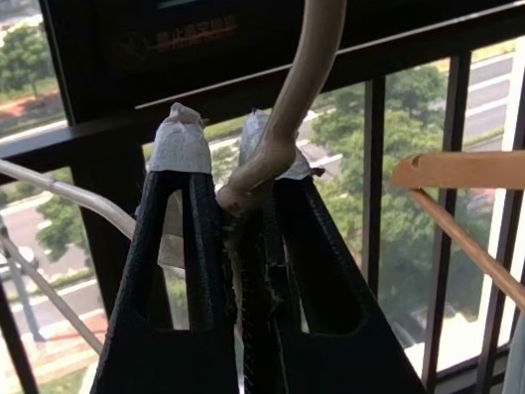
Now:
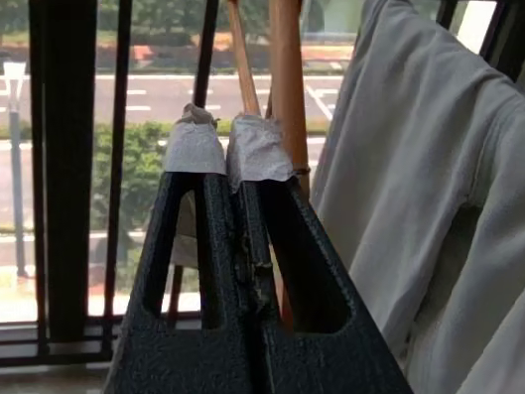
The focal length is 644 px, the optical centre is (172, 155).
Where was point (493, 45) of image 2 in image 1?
out of view
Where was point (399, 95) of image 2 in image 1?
out of view
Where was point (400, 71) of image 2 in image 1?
out of view
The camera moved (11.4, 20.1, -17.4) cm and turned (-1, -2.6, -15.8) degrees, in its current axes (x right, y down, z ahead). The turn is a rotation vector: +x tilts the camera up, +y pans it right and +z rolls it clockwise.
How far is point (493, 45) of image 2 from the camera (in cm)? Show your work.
Same point in image 1: out of view, so can't triangulate
Depth by eye ~ 107.6 cm
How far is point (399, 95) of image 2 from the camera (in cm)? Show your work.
Same point in image 1: out of view, so can't triangulate
Depth by eye ~ 57.5 cm
